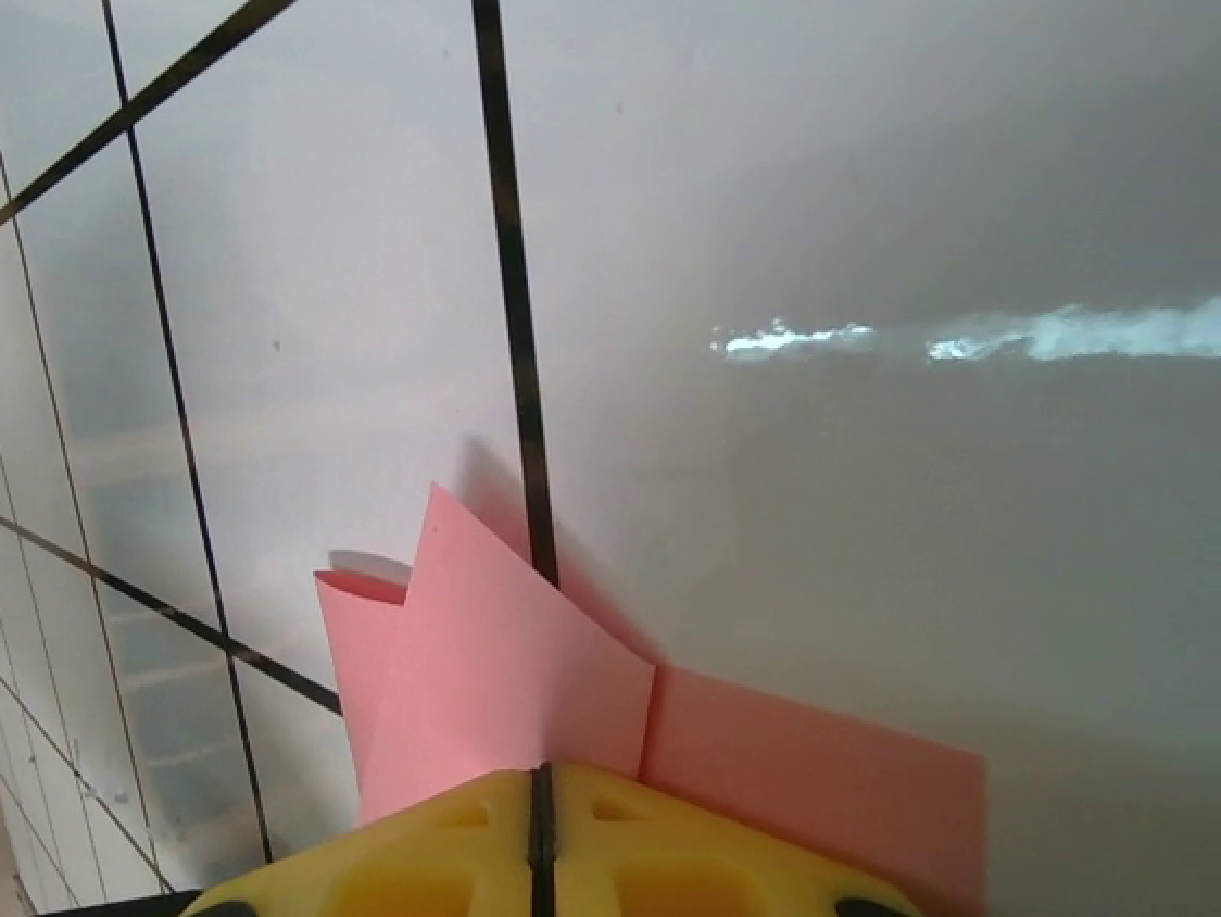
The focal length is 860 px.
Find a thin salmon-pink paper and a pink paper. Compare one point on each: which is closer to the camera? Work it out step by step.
Thin salmon-pink paper: at (359, 605), depth ≈ 11.9 cm
Pink paper: at (880, 800), depth ≈ 6.7 cm
Compare the depths: 6.7 < 11.9
Closer to the camera: pink paper
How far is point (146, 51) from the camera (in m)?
0.14
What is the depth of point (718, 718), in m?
0.08
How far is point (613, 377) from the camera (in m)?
0.08
